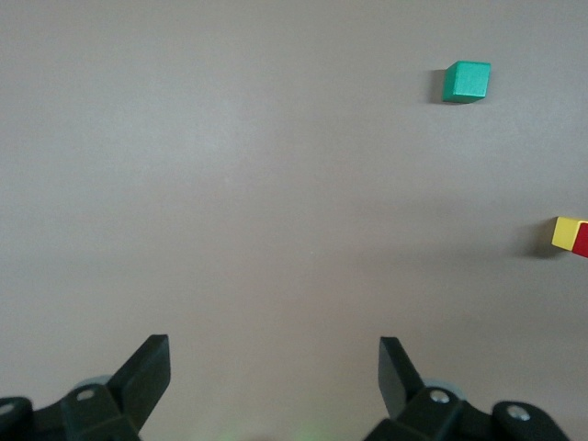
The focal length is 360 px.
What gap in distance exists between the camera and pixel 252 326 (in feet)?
2.149

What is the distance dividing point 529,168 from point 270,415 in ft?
2.112

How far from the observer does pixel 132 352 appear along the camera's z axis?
0.676 metres

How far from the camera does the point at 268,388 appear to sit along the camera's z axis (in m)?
0.674

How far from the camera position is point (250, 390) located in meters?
0.677

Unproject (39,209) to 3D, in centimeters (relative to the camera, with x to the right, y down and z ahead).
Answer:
(-46.7, -2.6, 63.9)

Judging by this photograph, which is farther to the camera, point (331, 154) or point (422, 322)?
point (422, 322)

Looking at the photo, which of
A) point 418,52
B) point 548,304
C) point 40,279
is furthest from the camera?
point 40,279

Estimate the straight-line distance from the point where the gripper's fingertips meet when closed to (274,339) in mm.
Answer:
516

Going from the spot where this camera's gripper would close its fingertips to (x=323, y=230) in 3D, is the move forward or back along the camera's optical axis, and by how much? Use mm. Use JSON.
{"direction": "forward", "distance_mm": 455}

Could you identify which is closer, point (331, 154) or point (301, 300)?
point (331, 154)

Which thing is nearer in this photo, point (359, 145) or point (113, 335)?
point (359, 145)

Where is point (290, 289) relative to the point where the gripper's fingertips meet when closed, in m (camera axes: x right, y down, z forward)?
(0.000, 0.055, 0.476)

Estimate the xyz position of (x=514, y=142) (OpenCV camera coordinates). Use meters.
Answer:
(0.357, -0.134, 0.580)

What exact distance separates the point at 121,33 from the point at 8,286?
1.668ft

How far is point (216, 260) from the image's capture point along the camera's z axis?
63.8 cm

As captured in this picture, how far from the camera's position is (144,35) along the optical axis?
581 millimetres

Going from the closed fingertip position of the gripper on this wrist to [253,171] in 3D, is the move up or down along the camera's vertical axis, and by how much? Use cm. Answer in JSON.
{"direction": "up", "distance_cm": 15.3}

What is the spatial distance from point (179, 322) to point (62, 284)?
0.230m

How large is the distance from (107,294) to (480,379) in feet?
2.323

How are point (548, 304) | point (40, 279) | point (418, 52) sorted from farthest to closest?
point (40, 279) > point (548, 304) > point (418, 52)

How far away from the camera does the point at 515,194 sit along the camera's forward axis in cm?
59.3

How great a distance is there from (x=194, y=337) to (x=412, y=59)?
616mm

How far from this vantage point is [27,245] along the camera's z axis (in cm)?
65.1

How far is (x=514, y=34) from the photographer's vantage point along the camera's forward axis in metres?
0.554

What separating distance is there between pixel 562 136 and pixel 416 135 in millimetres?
236

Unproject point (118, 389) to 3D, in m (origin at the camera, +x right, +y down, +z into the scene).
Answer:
(-0.058, 0.053, 0.114)
